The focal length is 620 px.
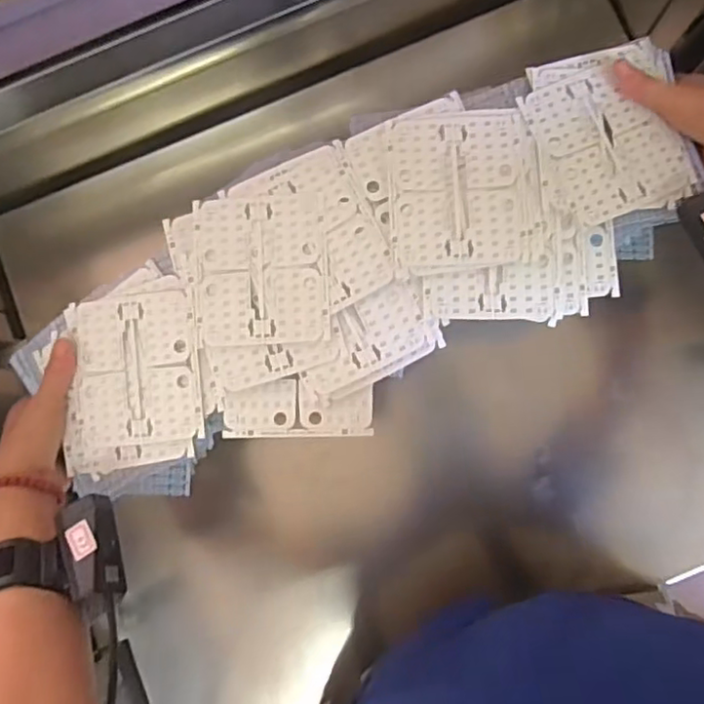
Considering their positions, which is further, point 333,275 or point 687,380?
point 687,380

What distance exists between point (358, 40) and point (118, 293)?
0.375 m

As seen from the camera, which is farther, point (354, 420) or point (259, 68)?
point (259, 68)

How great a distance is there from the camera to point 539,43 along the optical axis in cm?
74.7

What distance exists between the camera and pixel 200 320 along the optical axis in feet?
1.617

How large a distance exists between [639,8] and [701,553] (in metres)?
0.595

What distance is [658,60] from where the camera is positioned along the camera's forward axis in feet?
1.592

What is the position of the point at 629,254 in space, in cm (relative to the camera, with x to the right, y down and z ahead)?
(26.3, -9.2, 57.5)

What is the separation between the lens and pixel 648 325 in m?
0.738

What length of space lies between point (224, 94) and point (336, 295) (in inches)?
12.57

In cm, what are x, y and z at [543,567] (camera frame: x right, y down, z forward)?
(19.1, 21.3, 62.2)

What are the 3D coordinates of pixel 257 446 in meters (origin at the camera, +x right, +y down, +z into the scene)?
(-0.125, 0.125, 0.845)

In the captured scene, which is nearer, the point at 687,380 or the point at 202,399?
the point at 202,399

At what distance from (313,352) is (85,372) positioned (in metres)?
0.188

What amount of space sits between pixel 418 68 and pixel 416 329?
0.491 m

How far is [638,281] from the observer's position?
29.14 inches

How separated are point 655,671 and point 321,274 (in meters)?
0.329

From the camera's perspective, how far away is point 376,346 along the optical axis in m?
0.479

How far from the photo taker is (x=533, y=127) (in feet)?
1.542

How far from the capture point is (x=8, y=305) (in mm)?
655

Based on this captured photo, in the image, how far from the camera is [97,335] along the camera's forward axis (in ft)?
1.676
